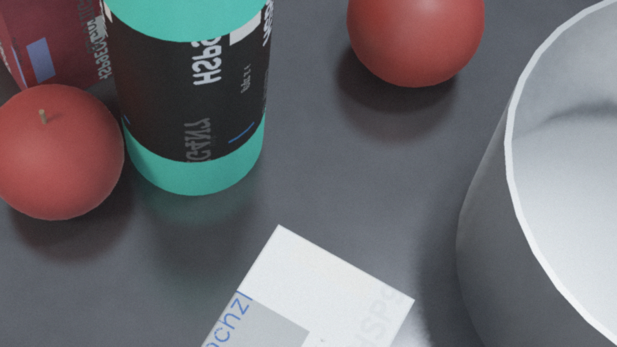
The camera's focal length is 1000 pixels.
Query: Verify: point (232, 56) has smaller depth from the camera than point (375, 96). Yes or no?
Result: yes
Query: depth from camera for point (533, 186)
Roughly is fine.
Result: 22 in
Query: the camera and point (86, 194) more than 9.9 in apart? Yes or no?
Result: yes
